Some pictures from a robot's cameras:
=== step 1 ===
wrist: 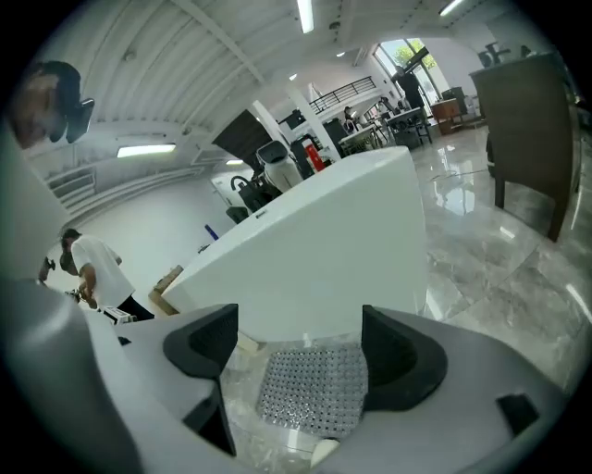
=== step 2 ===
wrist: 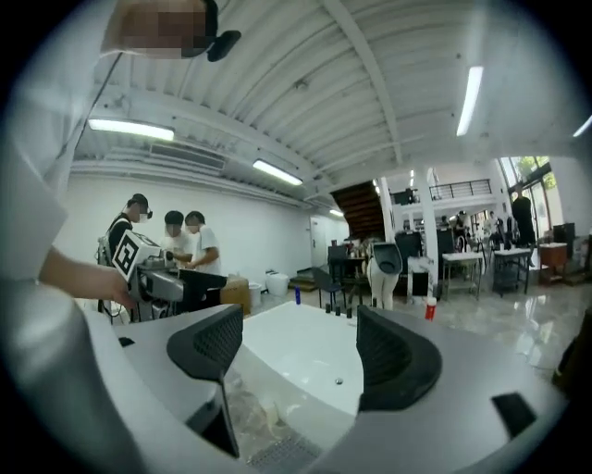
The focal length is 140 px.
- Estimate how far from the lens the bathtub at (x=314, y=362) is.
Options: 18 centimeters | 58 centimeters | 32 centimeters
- 58 centimeters
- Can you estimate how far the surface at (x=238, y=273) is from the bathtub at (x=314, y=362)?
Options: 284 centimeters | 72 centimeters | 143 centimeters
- 284 centimeters
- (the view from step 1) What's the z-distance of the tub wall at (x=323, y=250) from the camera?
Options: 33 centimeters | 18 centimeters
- 33 centimeters
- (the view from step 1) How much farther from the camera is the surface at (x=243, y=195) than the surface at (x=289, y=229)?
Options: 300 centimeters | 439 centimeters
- 300 centimeters
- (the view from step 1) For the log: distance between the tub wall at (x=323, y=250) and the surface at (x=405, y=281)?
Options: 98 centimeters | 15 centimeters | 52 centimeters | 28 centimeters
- 28 centimeters
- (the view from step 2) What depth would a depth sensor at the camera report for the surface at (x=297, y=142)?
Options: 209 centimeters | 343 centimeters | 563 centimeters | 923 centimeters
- 209 centimeters
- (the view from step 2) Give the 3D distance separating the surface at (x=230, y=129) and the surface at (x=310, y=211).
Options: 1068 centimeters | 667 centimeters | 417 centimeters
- 417 centimeters
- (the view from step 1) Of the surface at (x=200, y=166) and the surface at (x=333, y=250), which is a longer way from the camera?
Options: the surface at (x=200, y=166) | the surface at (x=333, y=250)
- the surface at (x=200, y=166)
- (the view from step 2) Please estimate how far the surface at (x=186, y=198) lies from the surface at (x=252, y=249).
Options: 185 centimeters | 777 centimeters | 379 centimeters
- 185 centimeters
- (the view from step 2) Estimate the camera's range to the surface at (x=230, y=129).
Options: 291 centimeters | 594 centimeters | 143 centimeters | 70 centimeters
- 143 centimeters
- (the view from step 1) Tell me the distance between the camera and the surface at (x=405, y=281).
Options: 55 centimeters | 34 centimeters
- 34 centimeters
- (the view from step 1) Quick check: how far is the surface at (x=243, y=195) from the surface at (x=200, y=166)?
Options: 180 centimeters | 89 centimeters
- 180 centimeters
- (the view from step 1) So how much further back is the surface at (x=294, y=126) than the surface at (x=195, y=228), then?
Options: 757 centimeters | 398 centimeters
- 398 centimeters
